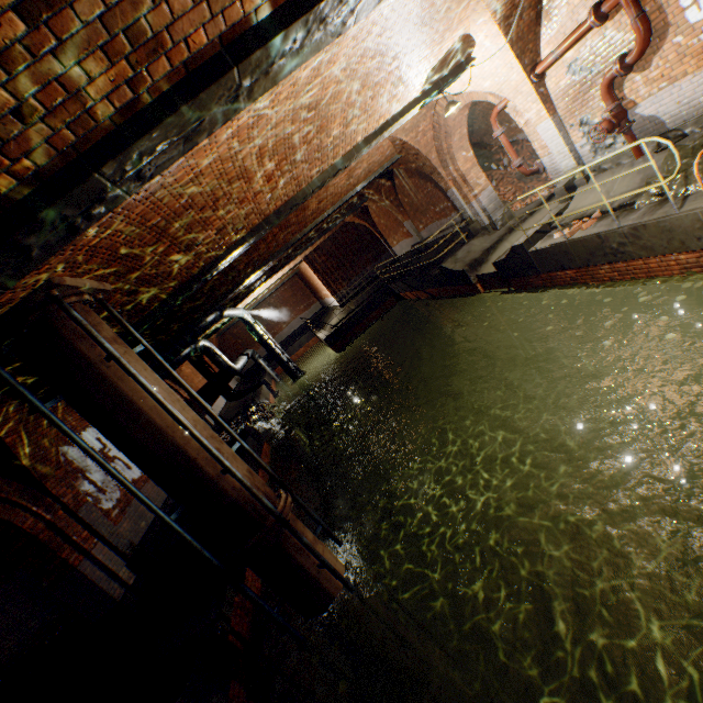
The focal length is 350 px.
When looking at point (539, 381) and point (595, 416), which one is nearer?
point (595, 416)

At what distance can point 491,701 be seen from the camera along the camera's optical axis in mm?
6484

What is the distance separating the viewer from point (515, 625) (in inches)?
293

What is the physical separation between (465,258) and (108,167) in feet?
40.0

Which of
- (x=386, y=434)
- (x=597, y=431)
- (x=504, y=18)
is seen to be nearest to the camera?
(x=504, y=18)

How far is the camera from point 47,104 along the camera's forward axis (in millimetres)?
2061

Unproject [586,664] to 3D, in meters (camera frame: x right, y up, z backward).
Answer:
(4.18, -5.57, -6.27)

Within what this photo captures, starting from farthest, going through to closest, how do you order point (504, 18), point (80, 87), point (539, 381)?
point (539, 381)
point (504, 18)
point (80, 87)

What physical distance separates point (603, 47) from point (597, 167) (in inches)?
94.2

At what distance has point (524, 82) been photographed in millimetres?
8148

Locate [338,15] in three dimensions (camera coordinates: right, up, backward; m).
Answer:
(-0.10, 2.76, -2.89)

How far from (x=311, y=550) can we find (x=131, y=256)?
514 centimetres

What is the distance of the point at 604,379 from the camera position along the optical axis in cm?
983

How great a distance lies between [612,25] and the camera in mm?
6492

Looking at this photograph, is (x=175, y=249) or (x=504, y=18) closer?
(x=175, y=249)

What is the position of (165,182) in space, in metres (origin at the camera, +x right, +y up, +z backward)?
(-2.11, 1.91, -3.98)

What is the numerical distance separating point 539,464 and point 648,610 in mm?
4073

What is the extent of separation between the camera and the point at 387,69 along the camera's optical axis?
603cm

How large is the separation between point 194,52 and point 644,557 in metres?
10.2

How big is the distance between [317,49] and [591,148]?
8.22m

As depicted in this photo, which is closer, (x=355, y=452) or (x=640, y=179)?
(x=640, y=179)

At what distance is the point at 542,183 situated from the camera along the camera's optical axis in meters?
14.6

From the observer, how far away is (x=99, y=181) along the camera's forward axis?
256 centimetres
